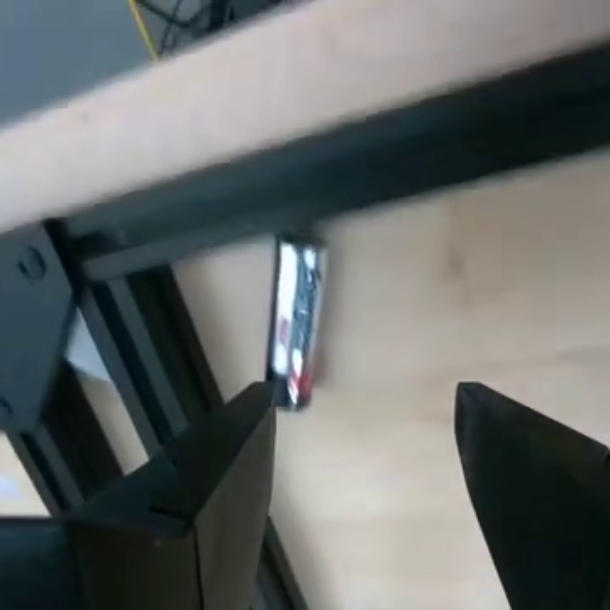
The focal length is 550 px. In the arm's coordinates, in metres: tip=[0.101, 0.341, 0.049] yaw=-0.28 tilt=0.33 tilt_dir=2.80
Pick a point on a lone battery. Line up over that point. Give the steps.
Lone battery: pixel (297, 322)
Going straight down, the gripper lands at: (406, 335)
Gap right in the image: about -0.027 m
Gap up in the image: about 0.004 m
Image right, in the arm's axes = (cos(yaw), sin(yaw)) = (cos(-0.28), sin(-0.28)) = (0.961, -0.276)
Image up, in the arm's axes = (-sin(yaw), cos(yaw)) = (0.276, 0.961)
Move = gap right * image right + gap up * image up = -0.027 * (0.961, -0.276) + 0.004 * (0.276, 0.961) = (-0.025, 0.011) m
New position = tip + move = (0.101, 0.341) + (-0.025, 0.011) = (0.076, 0.352) m
Length of the move = sqrt((-0.025)^2 + 0.011^2) = 0.027 m
Already lined up (within 0.02 m)? 0.027 >= 0.02, so no
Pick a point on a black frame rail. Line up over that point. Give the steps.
Black frame rail: pixel (414, 144)
Going straight down, the gripper lands at: (406, 335)
Gap right in the image: about 0.003 m
Gap up in the image: about 0.050 m
Image right, in the arm's axes = (cos(yaw), sin(yaw)) = (cos(-0.28), sin(-0.28)) = (0.961, -0.276)
Image up, in the arm's axes = (-sin(yaw), cos(yaw)) = (0.276, 0.961)
Move = gap right * image right + gap up * image up = 0.003 * (0.961, -0.276) + 0.050 * (0.276, 0.961) = (0.017, 0.047) m
New position = tip + move = (0.101, 0.341) + (0.017, 0.047) = (0.118, 0.388) m
Length of the move = sqrt(0.017^2 + 0.047^2) = 0.050 m
Already lined up (within 0.02 m)? 0.050 >= 0.02, so no
